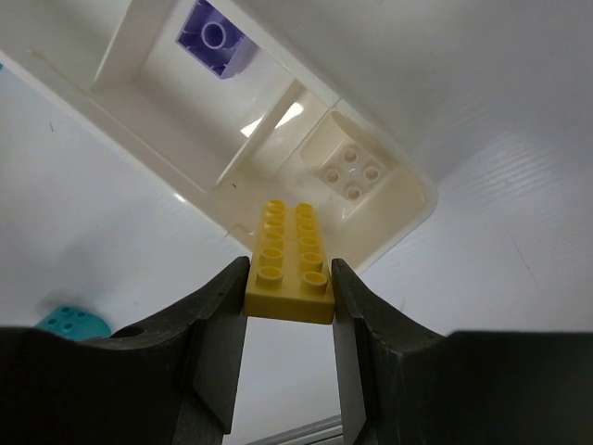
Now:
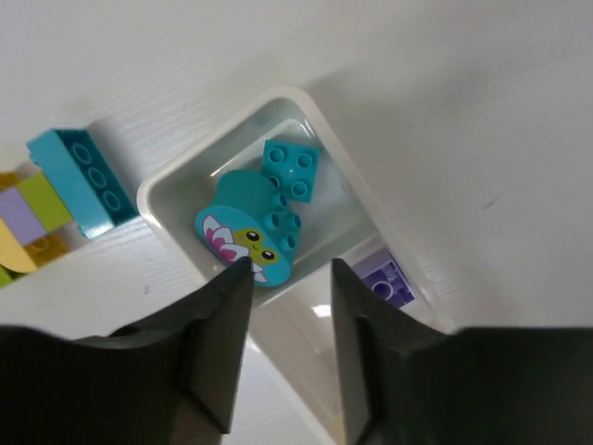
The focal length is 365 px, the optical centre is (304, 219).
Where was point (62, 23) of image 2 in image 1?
out of view
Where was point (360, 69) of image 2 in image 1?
out of view
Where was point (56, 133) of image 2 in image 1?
out of view
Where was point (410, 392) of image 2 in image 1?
on the gripper
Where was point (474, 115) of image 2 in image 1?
out of view
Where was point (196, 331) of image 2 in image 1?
on the gripper
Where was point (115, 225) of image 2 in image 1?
out of view
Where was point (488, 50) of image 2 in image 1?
out of view
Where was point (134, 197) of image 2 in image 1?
out of view
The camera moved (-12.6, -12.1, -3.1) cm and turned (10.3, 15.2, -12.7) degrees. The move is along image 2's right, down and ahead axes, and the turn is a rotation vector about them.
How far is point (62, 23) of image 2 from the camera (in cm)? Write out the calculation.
In image 1: out of view, so can't triangulate
Depth by eye ≈ 21.2 cm
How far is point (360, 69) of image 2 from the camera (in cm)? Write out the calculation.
In image 1: out of view, so can't triangulate
Depth by eye ≈ 21.6 cm
